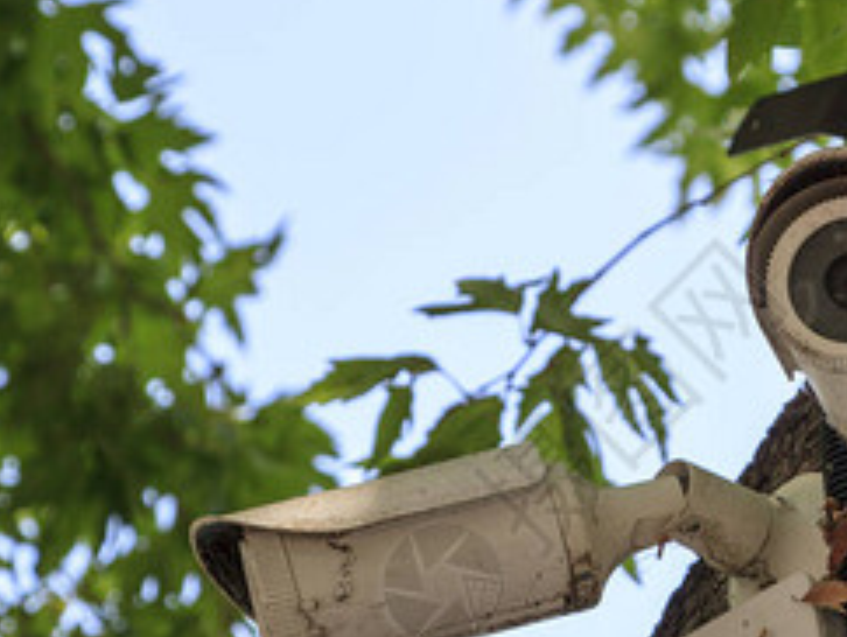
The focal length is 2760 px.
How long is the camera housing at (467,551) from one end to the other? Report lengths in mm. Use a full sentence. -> At full length, the camera housing at (467,551) measures close to 244 millimetres.
